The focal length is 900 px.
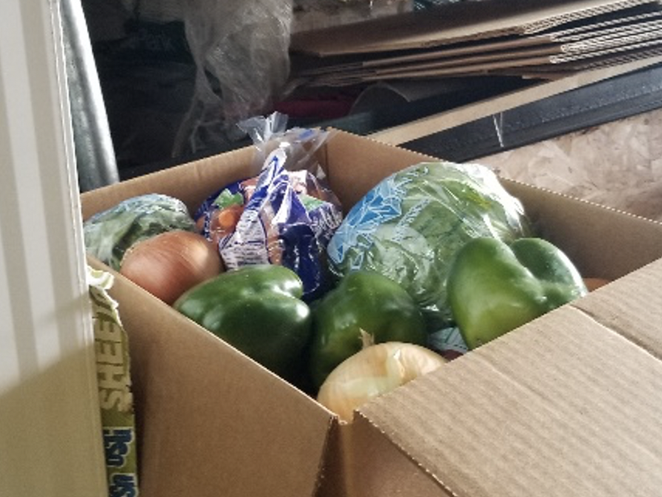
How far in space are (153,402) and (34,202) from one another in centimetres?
22

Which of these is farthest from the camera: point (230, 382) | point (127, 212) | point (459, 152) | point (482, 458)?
point (459, 152)

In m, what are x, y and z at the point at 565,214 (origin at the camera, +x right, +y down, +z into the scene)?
(0.24, -0.03, 0.90)

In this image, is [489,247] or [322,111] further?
[322,111]

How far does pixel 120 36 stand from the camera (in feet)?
5.88

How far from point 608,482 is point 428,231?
14.7 inches

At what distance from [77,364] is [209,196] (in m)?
0.44

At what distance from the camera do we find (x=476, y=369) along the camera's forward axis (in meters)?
0.61

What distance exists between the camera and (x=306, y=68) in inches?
62.8

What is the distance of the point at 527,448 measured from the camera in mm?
543

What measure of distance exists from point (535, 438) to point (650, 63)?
1380mm

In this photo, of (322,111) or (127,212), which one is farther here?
(322,111)

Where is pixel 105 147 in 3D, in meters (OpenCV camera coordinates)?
(-0.29, -0.13, 1.16)

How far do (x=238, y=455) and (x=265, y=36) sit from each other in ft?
3.17

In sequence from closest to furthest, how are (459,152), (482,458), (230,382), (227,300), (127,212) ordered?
(482,458) < (230,382) < (227,300) < (127,212) < (459,152)

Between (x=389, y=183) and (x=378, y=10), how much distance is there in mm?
1012

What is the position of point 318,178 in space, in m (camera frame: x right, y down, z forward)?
(-0.02, -0.09, 1.10)

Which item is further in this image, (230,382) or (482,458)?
(230,382)

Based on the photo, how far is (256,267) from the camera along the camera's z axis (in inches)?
32.2

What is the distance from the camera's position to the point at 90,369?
66cm

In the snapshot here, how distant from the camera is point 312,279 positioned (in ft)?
3.06

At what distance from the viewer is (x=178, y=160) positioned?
1.34 meters

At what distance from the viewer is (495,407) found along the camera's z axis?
0.57m
